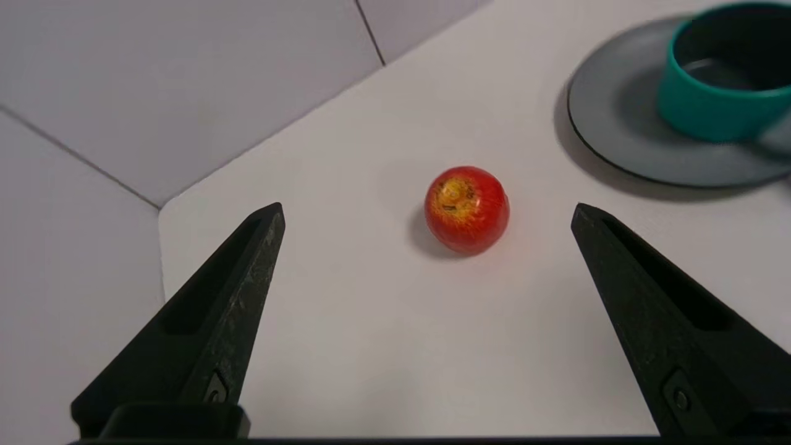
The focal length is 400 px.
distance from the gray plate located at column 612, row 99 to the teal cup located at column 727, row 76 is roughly 10 cm
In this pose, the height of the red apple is 7 cm.
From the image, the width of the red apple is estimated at 8 cm.
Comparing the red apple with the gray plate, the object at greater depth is the gray plate.
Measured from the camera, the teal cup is 39 cm away.
